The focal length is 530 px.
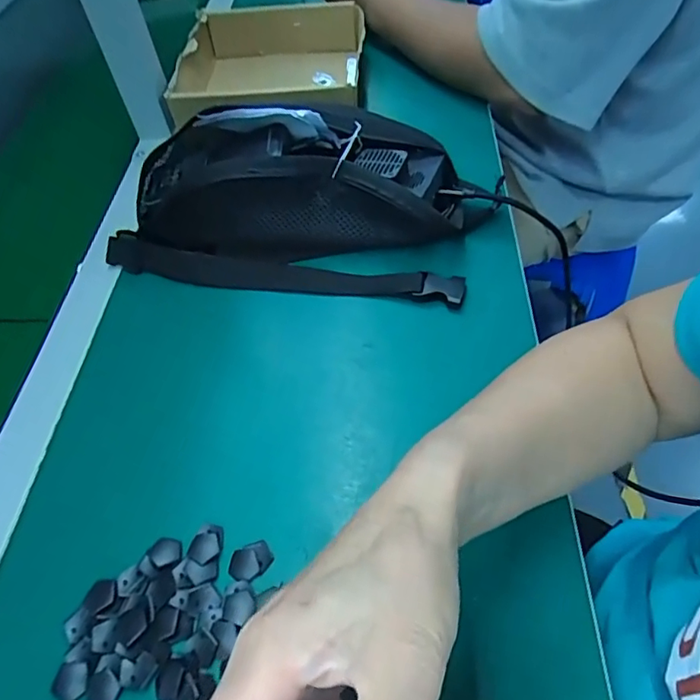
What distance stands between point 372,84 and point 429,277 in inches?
14.30

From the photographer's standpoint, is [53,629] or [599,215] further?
[599,215]

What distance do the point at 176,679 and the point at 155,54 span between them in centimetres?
55.9

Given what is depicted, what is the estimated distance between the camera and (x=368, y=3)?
0.652m

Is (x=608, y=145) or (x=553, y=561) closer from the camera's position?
(x=553, y=561)

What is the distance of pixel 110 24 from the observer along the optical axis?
506 mm

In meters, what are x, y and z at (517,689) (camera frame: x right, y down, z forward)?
(0.089, 0.180, 0.280)

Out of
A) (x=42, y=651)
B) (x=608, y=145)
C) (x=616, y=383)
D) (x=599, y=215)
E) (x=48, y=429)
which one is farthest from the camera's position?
(x=599, y=215)

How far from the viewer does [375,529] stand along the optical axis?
0.606ft

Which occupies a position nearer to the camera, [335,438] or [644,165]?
[335,438]

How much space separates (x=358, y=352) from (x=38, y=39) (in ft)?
1.452

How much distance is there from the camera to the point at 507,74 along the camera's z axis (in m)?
0.532

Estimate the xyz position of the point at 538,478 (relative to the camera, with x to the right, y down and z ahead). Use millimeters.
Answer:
(89, 61, 250)

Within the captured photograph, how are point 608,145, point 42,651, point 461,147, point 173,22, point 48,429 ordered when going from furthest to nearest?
point 173,22 → point 608,145 → point 461,147 → point 48,429 → point 42,651

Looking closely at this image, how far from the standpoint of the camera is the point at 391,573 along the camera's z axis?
0.169 meters

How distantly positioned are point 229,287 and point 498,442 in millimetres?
290

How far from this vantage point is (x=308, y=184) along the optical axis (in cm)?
43.0

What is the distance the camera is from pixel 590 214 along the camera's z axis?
0.751m

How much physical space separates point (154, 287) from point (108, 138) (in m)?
0.244

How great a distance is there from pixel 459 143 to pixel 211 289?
31.4 cm

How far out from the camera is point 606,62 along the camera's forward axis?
0.565m

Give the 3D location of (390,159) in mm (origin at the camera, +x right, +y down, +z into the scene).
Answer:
(34, -157, 435)

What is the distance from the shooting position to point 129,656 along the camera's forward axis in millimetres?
284
